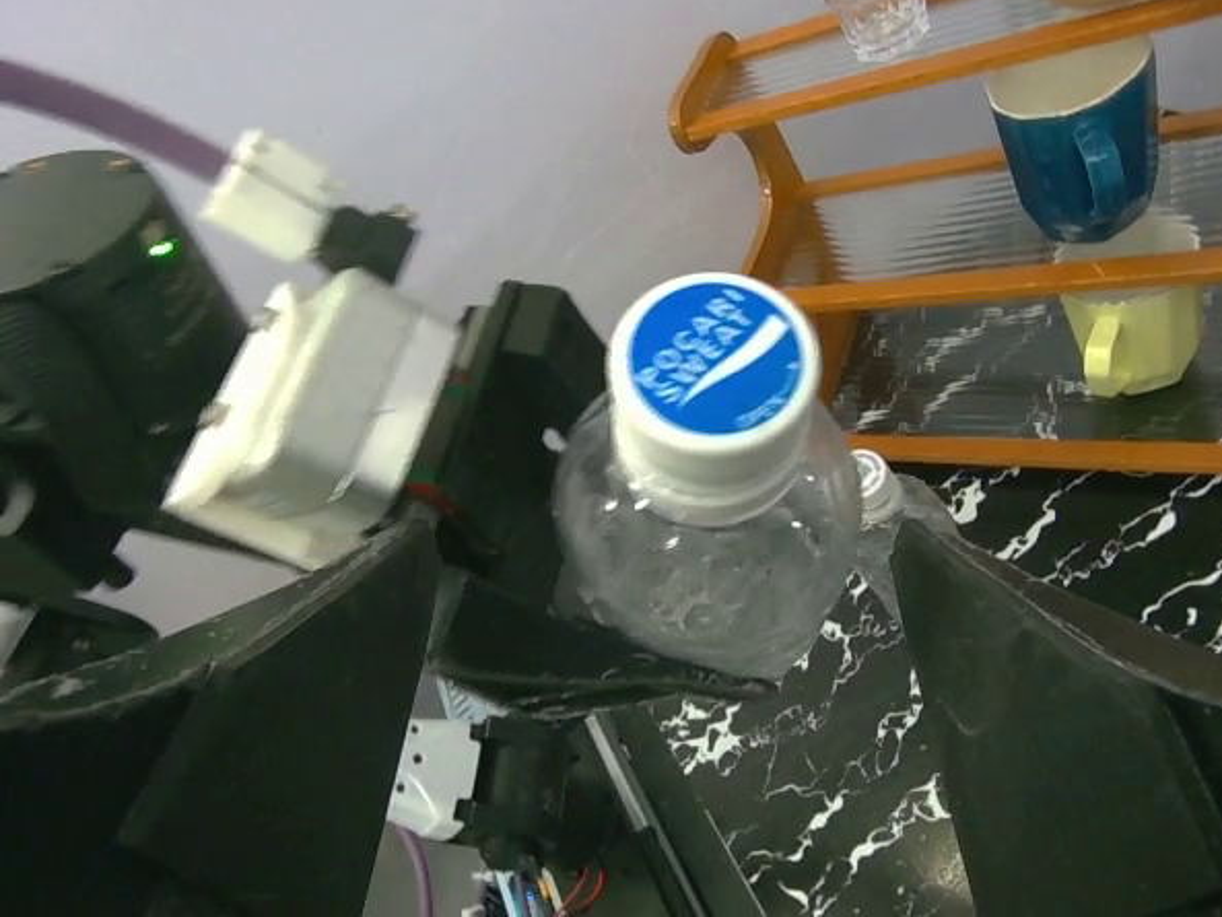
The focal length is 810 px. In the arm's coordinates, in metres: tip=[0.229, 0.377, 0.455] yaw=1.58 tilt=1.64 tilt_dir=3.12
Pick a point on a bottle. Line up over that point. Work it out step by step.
Bottle: at (707, 489)
Where the gripper would land: (657, 536)
Gap right in the image ≈ 0.022 m
Gap up in the image ≈ -0.017 m, ignoring height (the point only appears above the landing spot because of the viewpoint)
Image right, in the arm's axes = (cos(yaw), sin(yaw)) = (cos(1.58), sin(1.58)) = (-0.009, 1.000)
Image up, in the arm's axes = (-sin(yaw), cos(yaw)) = (-1.000, -0.009)
Move = gap right × image right + gap up × image up = 0.022 × (-0.009, 1.000) + (-0.017) × (-1.000, -0.009) = (0.017, 0.022) m
Goal = tip + move = (0.229, 0.377) + (0.017, 0.022) = (0.246, 0.399) m
Length of the move = √(0.017² + 0.022²) = 0.028 m
Lined up before the move (within 0.02 m)? 0.028 ≥ 0.02, so no
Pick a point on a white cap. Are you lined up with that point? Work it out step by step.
White cap: at (711, 376)
Where the gripper would land: (657, 536)
Gap right in the image ≈ 0.030 m
Gap up in the image ≈ -0.010 m, ignoring height (the point only appears above the landing spot because of the viewpoint)
Image right, in the arm's axes = (cos(yaw), sin(yaw)) = (cos(1.58), sin(1.58)) = (-0.009, 1.000)
Image up, in the arm's axes = (-sin(yaw), cos(yaw)) = (-1.000, -0.009)
Move = gap right × image right + gap up × image up = 0.030 × (-0.009, 1.000) + (-0.010) × (-1.000, -0.009) = (0.010, 0.030) m
Goal = tip + move = (0.229, 0.377) + (0.010, 0.030) = (0.239, 0.407) m
Length of the move = √(0.010² + 0.030²) = 0.032 m
Lined up (within 0.02 m)? 0.032 ≥ 0.02, so no
